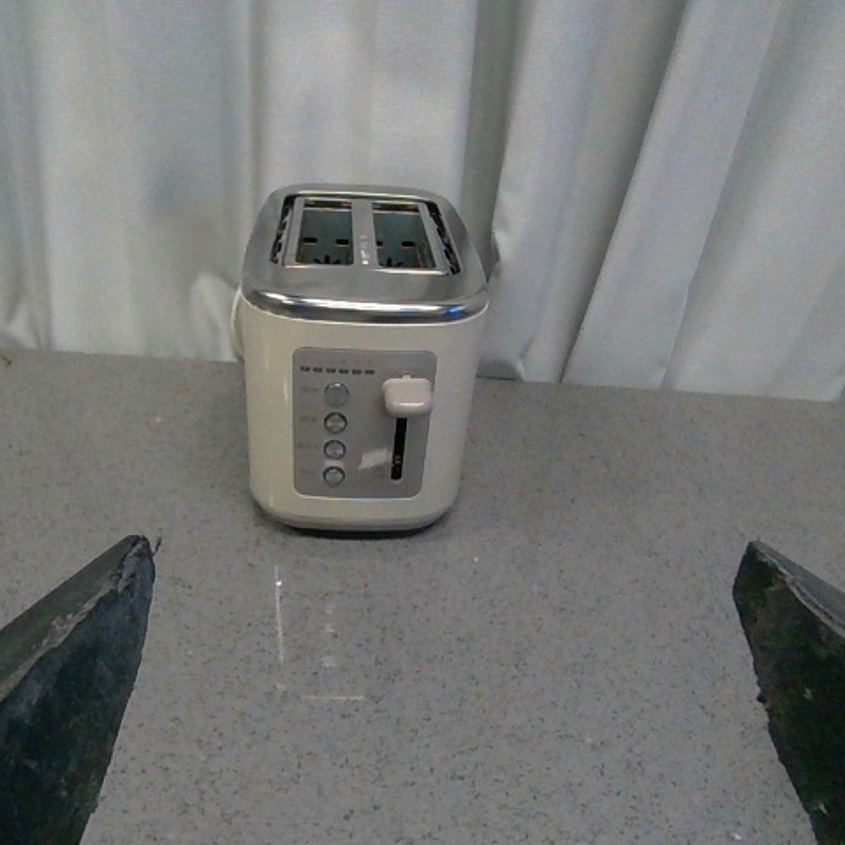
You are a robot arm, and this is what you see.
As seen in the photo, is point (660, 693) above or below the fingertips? Below
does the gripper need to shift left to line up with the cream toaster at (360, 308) Yes
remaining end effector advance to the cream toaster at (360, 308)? Approximately 0.298 m
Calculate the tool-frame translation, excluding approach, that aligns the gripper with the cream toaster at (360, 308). Left by 0.017 m / down by 0.070 m
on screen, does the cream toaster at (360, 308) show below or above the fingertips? Above
